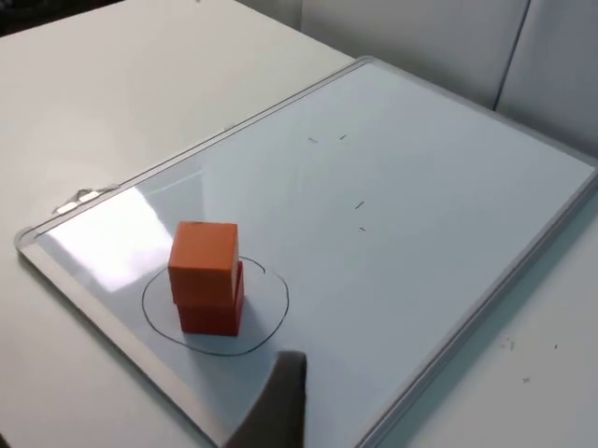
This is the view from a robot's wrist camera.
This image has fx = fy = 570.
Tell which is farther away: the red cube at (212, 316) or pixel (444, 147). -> Pixel (444, 147) is more distant.
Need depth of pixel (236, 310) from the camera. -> It's roughly 19.1 in from the lens.
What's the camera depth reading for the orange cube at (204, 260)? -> It's about 17.2 in away.
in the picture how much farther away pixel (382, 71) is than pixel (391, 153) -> 5.8 in.
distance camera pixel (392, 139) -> Approximately 29.2 in.
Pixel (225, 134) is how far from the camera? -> Somewhere near 28.6 in.
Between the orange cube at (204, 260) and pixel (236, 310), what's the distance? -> They're about 2.7 in apart.
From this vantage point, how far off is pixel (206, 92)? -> Roughly 31.7 in.
